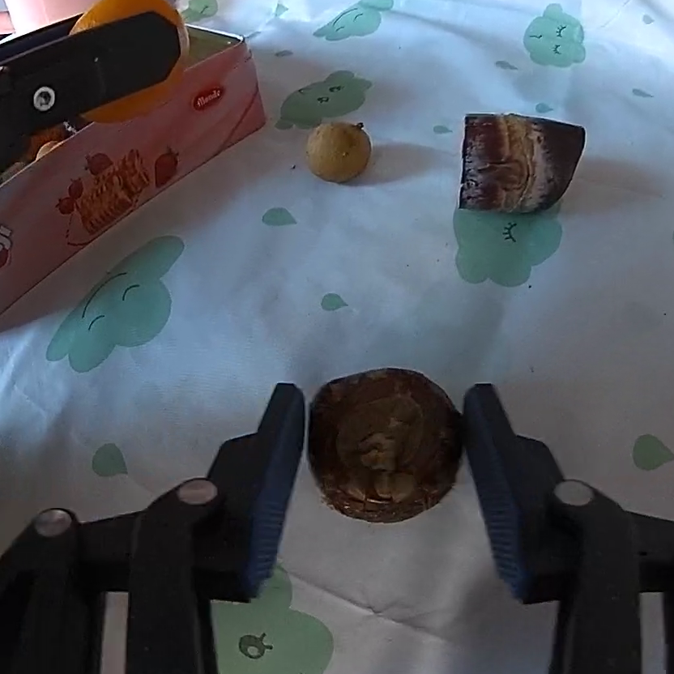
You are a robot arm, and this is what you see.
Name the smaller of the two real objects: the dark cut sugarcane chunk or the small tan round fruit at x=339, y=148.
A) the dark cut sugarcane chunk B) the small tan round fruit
B)
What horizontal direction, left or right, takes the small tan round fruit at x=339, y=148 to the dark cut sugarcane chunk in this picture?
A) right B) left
A)
